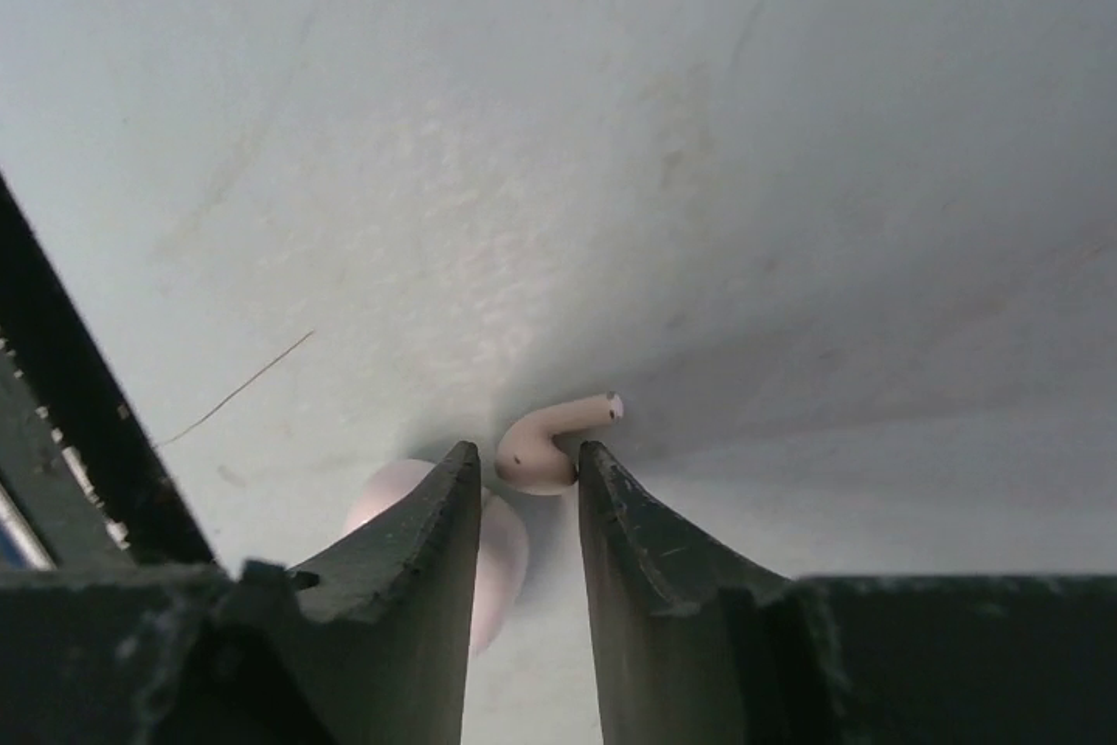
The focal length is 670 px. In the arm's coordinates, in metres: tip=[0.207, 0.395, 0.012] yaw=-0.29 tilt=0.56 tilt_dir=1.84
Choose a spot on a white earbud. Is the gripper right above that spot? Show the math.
White earbud: pixel (536, 466)
Where the gripper would land: (531, 446)
Error right in the image ≈ 0.000 m
Error up in the image ≈ -0.005 m
Image right, in the arm's axes = (cos(yaw), sin(yaw)) = (cos(-0.29), sin(-0.29)) = (0.958, -0.286)
Image up, in the arm's axes = (-sin(yaw), cos(yaw)) = (0.286, 0.958)
Move = error right × image right + error up × image up = 0.000 × (0.958, -0.286) + (-0.005) × (0.286, 0.958) = (-0.001, -0.005) m
New position = tip + move = (0.207, 0.395) + (-0.001, -0.005) = (0.206, 0.390) m
Distance to move = √((-0.001)² + (-0.005)²) = 0.005 m
Lined up (within 0.02 m)? 0.005 < 0.02, so yes
